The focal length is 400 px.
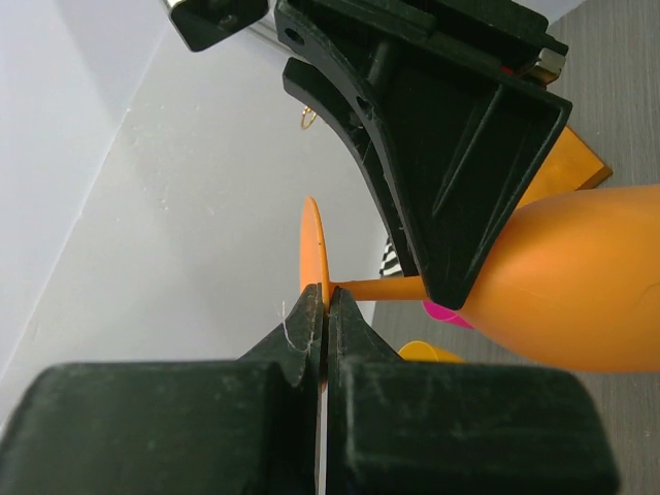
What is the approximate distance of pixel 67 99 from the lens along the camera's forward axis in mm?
688

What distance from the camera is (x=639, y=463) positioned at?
0.373m

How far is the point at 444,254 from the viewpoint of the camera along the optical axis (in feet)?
0.481

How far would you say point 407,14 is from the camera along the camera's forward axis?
122 mm

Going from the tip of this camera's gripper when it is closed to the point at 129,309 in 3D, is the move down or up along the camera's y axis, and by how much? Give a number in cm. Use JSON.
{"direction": "down", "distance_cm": 8.4}

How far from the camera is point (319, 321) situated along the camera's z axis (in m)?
0.105

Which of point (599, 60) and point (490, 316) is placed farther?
point (599, 60)

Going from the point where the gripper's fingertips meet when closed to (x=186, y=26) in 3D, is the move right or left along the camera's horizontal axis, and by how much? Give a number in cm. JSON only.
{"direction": "left", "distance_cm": 5.7}

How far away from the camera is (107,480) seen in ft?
0.095

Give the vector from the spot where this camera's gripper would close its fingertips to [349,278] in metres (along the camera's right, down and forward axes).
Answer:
(0.043, 0.047, 0.726)

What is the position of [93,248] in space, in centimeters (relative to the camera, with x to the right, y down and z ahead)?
(-39.3, -0.2, 66.4)

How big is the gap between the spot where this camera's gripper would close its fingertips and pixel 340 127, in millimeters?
76

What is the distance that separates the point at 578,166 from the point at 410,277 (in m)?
0.464

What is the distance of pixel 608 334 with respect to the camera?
13.8cm

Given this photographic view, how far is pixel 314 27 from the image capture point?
0.405ft

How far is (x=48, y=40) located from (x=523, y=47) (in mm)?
837

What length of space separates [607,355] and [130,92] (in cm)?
82.3

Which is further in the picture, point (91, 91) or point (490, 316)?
point (91, 91)

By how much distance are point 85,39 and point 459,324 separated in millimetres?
791

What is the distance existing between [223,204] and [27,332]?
373 millimetres

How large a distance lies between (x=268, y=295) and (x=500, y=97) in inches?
27.25

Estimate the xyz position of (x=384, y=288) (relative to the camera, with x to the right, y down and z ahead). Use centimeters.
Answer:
(2.1, 1.5, 15.9)

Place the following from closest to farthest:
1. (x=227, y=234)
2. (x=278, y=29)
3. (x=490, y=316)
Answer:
(x=278, y=29)
(x=490, y=316)
(x=227, y=234)

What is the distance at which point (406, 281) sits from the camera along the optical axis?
0.530 feet

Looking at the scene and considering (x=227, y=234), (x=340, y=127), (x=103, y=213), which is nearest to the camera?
(x=340, y=127)

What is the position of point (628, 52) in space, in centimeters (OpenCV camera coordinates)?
(39.2, -25.9, 52.5)

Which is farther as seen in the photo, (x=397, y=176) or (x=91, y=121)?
(x=91, y=121)
